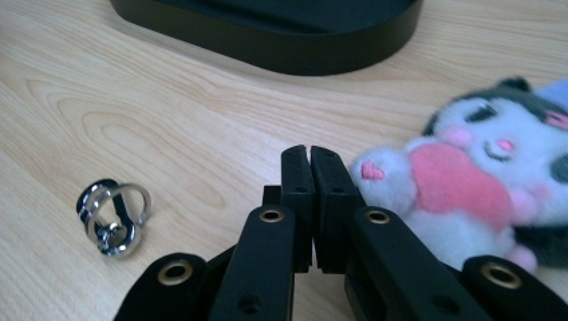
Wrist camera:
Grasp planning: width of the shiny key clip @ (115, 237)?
1.3 in.
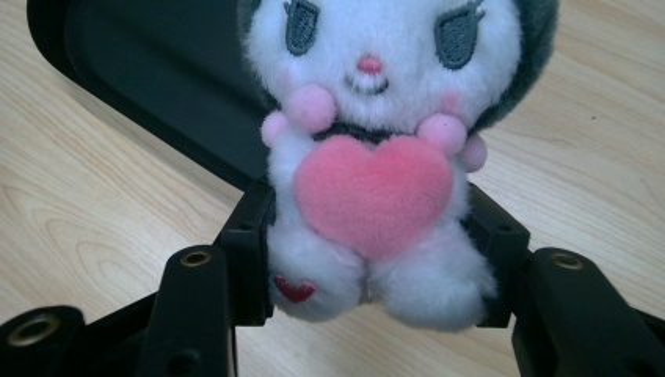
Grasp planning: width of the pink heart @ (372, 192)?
1.1 in.
